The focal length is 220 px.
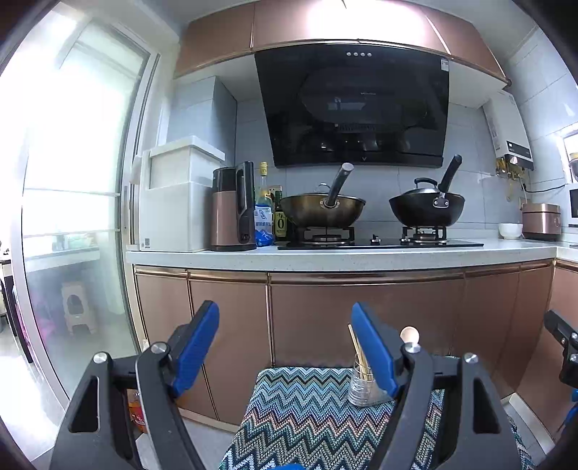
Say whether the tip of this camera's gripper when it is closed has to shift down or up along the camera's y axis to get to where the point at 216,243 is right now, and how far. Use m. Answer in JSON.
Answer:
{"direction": "up", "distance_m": 0.033}

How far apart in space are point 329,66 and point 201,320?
3.190 ft

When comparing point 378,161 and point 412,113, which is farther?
point 378,161

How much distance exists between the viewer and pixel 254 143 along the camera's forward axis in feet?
3.733

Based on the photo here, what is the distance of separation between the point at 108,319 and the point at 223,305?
68.8 cm

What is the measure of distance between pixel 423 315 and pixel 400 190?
2.374ft

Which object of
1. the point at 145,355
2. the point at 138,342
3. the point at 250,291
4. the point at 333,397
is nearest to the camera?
the point at 145,355

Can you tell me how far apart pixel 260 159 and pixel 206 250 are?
673 mm

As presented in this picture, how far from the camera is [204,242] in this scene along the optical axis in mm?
674

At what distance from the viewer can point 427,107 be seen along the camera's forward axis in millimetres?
662

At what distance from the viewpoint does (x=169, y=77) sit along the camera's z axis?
79.3cm

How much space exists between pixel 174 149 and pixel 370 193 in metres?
0.906

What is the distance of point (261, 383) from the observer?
0.502 metres

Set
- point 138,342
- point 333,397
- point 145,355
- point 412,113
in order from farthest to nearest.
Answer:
1. point 138,342
2. point 412,113
3. point 333,397
4. point 145,355

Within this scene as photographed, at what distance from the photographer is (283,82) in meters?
0.756

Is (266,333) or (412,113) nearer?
(266,333)

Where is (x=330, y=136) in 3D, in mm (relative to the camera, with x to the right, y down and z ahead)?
(204, -496, 934)

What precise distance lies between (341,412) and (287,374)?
0.677 ft

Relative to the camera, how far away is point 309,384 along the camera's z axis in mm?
494

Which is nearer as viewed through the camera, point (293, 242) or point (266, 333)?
point (266, 333)

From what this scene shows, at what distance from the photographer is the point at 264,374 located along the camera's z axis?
0.539 m

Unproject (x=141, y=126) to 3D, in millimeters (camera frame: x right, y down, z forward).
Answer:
(-731, -588, 828)

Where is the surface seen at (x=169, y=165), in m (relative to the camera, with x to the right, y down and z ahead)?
(-0.387, -0.260, 0.632)

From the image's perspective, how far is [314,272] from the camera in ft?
1.816

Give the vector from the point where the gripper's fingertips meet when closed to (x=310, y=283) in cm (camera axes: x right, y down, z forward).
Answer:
(6.2, 6.8, 42.8)

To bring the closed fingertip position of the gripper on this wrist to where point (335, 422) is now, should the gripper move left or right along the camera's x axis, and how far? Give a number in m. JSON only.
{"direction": "right", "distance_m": 0.105}

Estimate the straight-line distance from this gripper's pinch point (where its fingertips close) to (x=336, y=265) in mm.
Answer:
425
